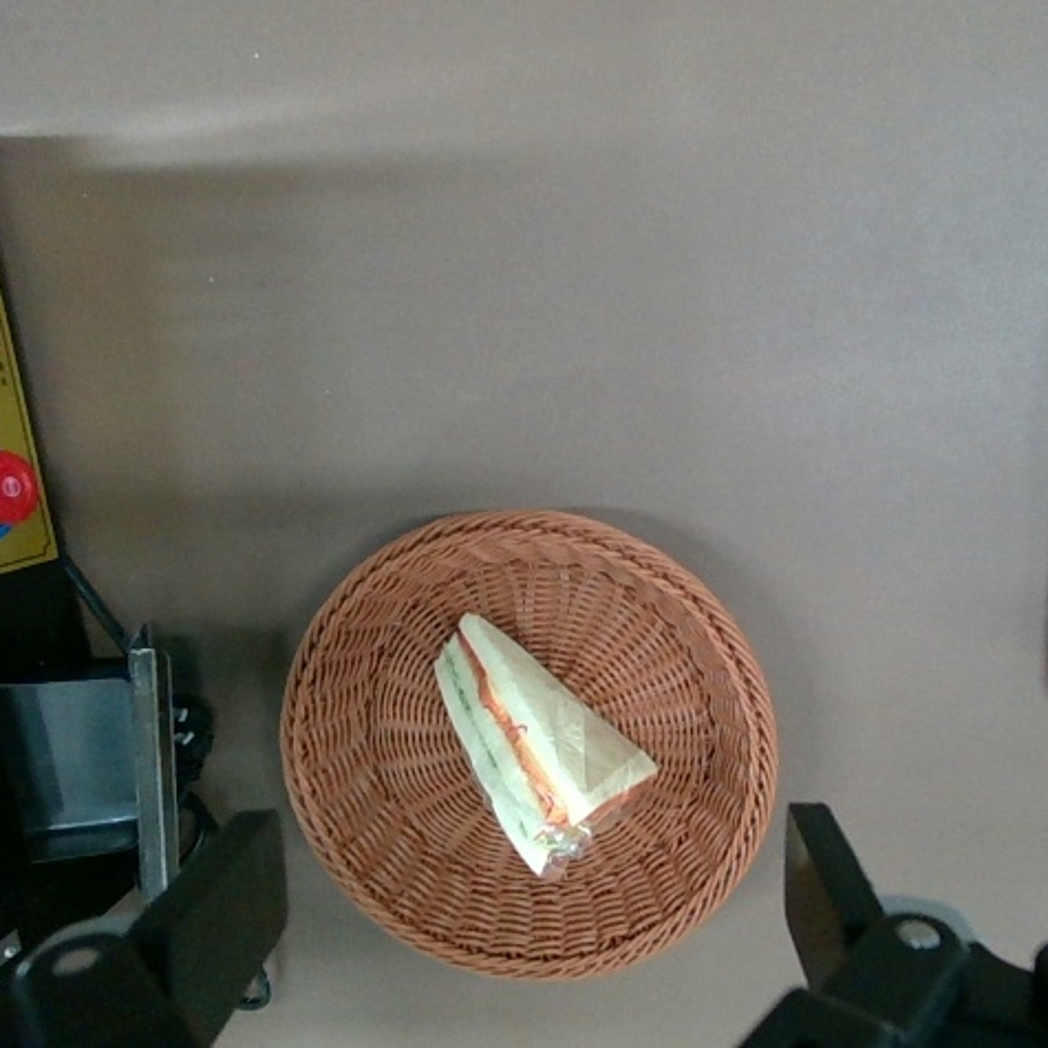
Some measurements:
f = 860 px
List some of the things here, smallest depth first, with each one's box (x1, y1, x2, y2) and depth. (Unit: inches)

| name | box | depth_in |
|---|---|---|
| wrapped sandwich | [435, 613, 657, 878] | 17.3 |
| brown wicker basket | [282, 512, 777, 980] | 21.7 |

